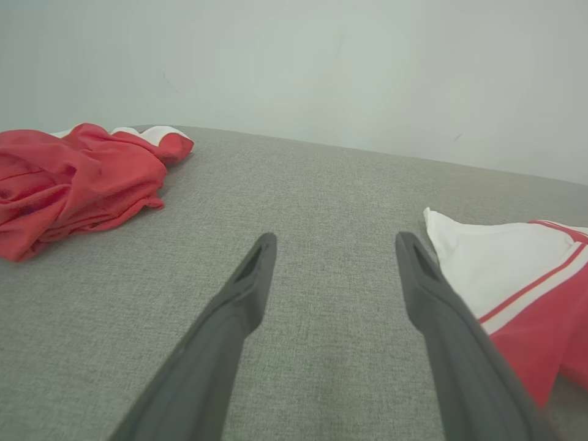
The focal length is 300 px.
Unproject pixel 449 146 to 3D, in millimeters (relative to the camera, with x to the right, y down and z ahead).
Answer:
(323, -155, 587)

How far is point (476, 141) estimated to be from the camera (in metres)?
0.57

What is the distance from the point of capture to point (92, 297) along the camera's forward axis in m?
0.20

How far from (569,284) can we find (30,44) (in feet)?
2.90

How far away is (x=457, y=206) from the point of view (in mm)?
304

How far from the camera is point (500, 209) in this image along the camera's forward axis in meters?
0.31

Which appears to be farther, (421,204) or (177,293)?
(421,204)

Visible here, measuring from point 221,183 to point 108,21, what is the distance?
0.47 m

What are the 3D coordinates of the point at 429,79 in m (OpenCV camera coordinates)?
(0.251, -0.262, 0.530)

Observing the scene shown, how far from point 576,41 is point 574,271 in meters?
0.53

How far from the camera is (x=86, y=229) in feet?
0.80

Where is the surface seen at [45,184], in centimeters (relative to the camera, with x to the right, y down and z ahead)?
(-18.2, -2.7, 23.7)

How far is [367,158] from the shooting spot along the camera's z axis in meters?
0.40

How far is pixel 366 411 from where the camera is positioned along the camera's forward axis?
0.497 ft

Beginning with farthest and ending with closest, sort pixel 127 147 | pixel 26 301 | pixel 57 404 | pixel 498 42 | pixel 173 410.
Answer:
pixel 498 42 → pixel 127 147 → pixel 26 301 → pixel 57 404 → pixel 173 410

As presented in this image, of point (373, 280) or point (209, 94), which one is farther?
point (209, 94)

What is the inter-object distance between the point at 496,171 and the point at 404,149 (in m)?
0.22

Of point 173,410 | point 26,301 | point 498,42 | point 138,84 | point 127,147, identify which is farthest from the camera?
point 138,84

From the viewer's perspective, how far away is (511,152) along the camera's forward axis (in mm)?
572

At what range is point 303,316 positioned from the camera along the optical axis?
192mm

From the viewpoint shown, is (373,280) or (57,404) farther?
(373,280)

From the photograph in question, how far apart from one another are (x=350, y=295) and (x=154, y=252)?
0.15 meters

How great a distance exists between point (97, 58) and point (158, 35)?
5.26 inches
